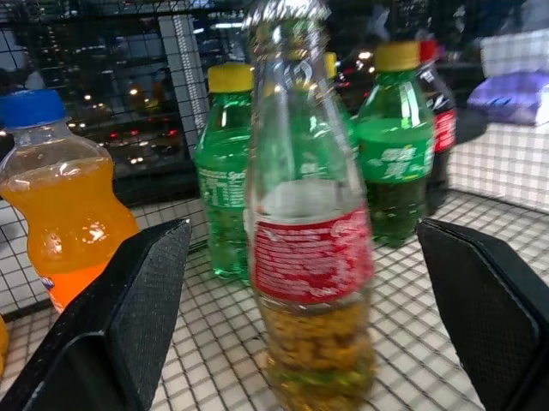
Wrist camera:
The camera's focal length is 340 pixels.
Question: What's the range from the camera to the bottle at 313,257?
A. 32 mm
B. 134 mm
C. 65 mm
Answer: B

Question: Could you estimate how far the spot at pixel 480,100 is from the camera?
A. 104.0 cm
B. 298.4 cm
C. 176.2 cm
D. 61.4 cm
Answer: D

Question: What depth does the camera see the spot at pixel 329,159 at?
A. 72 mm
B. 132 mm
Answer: B

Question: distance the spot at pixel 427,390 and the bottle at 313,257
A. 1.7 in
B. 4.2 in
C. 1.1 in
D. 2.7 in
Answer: B

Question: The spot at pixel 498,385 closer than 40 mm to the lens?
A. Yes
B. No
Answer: B

